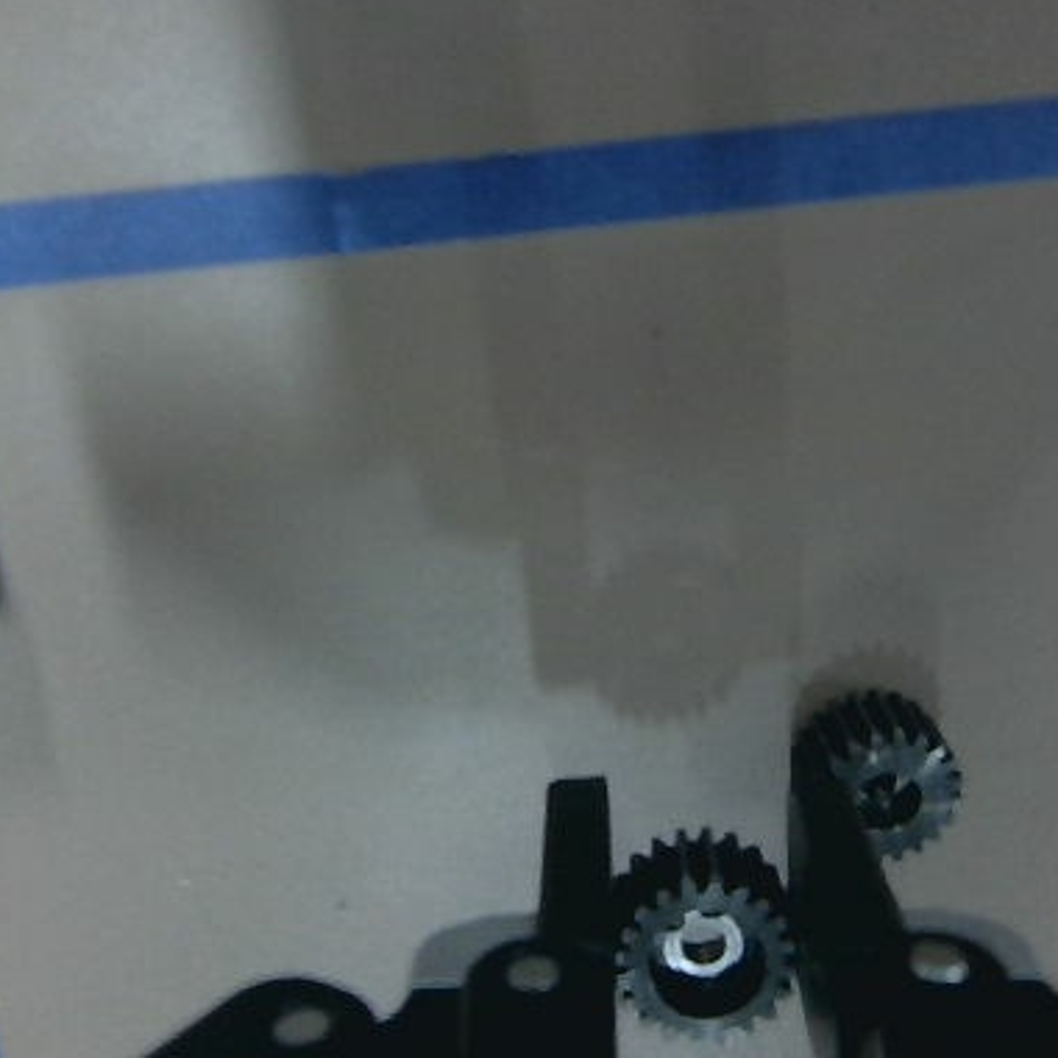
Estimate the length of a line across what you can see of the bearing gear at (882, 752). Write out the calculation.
True size ≈ 2.2 cm
Edge pixels: (847, 697), (936, 835)
Apparent size = √((936 − 847)² + (835 − 697)²) = 164 px
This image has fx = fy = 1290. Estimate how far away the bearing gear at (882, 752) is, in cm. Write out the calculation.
Depth = focal length × true size ÷ apparent size = 1290 × 2.2 ÷ 164 = 17.3 cm
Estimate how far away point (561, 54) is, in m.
0.149
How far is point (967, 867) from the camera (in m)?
0.196
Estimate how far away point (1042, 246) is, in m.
0.164
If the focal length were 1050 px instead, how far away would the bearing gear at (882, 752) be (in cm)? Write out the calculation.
Depth = focal length × true size ÷ apparent size = 1050 × 2.2 ÷ 164 = 14.1 cm
